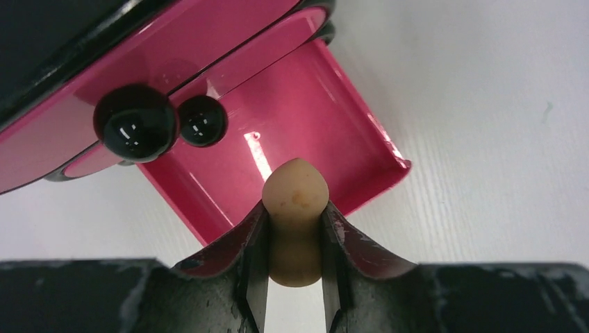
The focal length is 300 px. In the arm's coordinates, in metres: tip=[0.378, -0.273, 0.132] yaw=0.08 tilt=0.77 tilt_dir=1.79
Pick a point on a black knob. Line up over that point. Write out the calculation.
Black knob: pixel (135, 123)
Going straight down, the gripper lands at: (295, 205)
Error right in the picture ≈ -0.054 m
Error up in the picture ≈ 0.039 m
Picture right, in the arm's axes = (cos(yaw), sin(yaw)) = (cos(0.08), sin(0.08)) = (0.997, 0.080)
Picture up, in the arm's axes = (-sin(yaw), cos(yaw)) = (-0.080, 0.997)
Move = error right × picture right + error up × picture up = -0.054 × (0.997, 0.080) + 0.039 × (-0.080, 0.997) = (-0.057, 0.035) m
Goal = tip + move = (0.378, -0.273) + (-0.057, 0.035) = (0.321, -0.238) m
Length of the move = √((-0.057)² + 0.035²) = 0.067 m
Lined up to begin with (within 0.02 m)? 0.067 ≥ 0.02, so no
